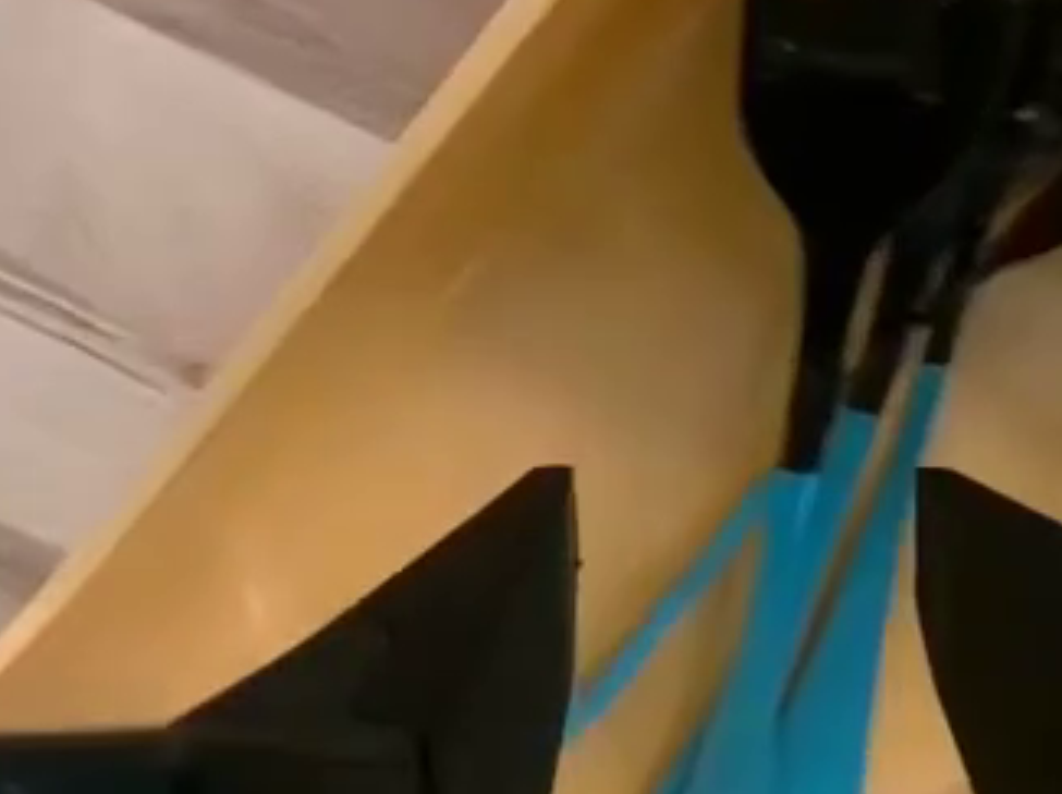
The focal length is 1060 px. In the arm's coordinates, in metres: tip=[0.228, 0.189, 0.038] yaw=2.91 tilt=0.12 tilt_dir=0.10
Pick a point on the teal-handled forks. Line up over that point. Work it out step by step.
Teal-handled forks: pixel (851, 419)
Spot straight below the gripper: (767, 323)
Offset right in the image ≈ 0.012 m
Offset up in the image ≈ -0.014 m
Image right, in the arm's axes = (cos(yaw), sin(yaw)) = (cos(2.91), sin(2.91)) = (-0.973, 0.230)
Image up, in the arm's axes = (-sin(yaw), cos(yaw)) = (-0.230, -0.973)
Move = offset right × image right + offset up × image up = 0.012 × (-0.973, 0.230) + (-0.014) × (-0.230, -0.973) = (-0.008, 0.016) m
New position = tip + move = (0.228, 0.189) + (-0.008, 0.016) = (0.220, 0.205) m
Distance to move = √((-0.008)² + 0.016²) = 0.018 m
Already lined up (within 0.02 m)? 0.018 < 0.02, so yes
